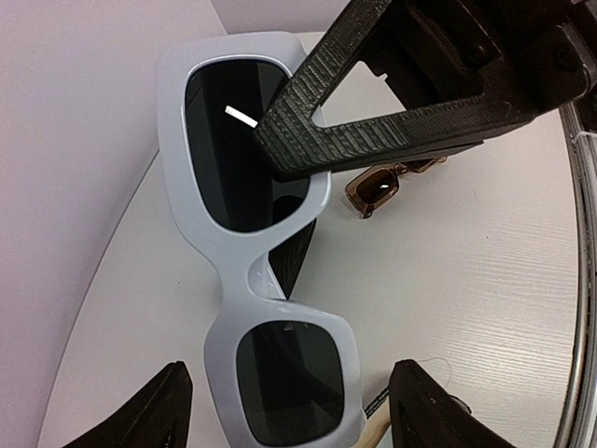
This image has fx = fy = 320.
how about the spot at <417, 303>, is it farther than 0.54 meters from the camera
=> Nope
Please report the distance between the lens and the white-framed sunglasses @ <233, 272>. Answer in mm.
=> The camera is 80 millimeters from the white-framed sunglasses @ <233, 272>.
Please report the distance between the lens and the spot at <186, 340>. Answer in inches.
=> About 15 inches.
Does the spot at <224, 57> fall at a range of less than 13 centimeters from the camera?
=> Yep
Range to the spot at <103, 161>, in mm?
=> About 500 millimeters from the camera.
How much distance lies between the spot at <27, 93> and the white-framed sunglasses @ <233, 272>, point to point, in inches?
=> roughly 20 inches
